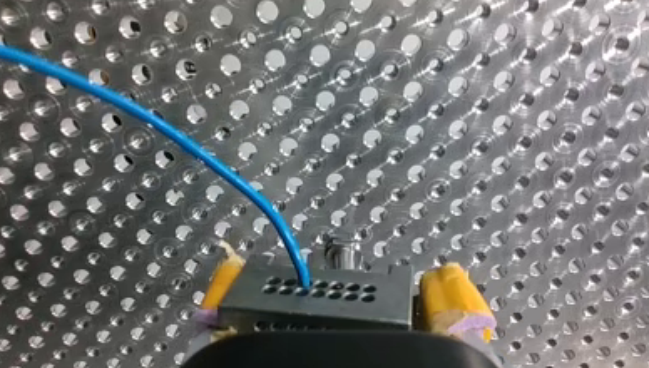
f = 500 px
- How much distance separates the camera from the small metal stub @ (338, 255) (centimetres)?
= 25.2
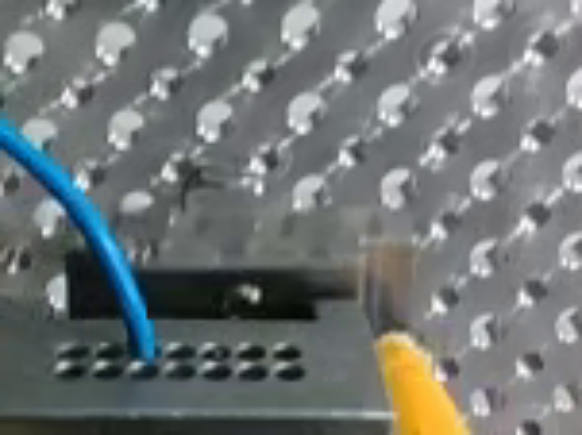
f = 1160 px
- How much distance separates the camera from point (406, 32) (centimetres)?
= 25.1
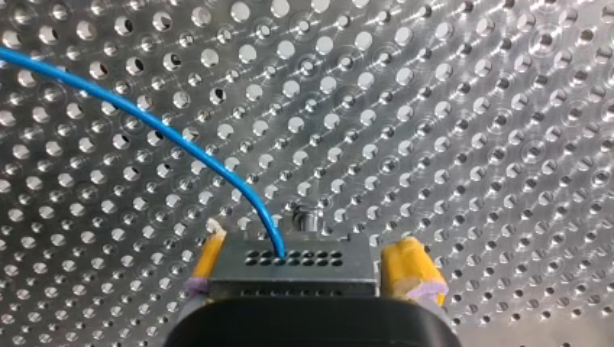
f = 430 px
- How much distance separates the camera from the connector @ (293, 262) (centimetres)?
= 11.8
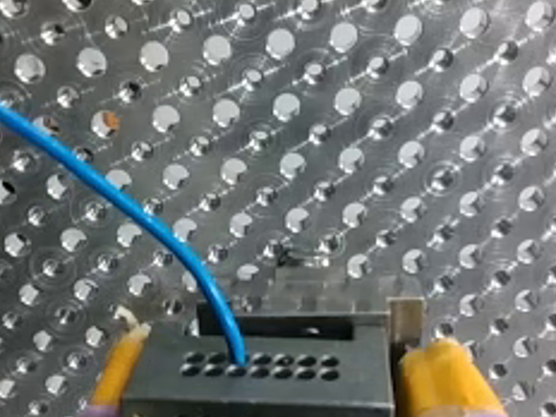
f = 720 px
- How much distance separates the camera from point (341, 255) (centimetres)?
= 25.7
